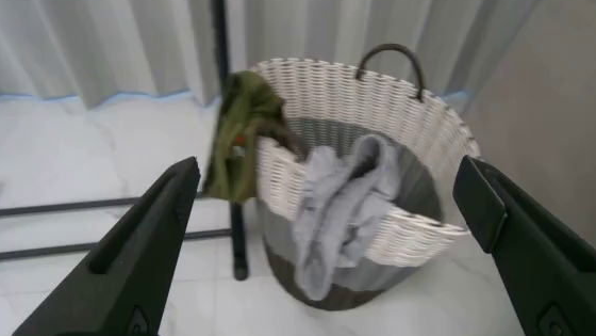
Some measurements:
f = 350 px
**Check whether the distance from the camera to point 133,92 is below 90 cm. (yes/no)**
no

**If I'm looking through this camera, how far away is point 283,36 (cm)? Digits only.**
126.9

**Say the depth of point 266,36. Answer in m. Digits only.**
1.260

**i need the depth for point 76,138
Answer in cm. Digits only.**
118.4

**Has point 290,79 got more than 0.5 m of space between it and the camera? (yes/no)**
yes

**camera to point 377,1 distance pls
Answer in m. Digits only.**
1.168

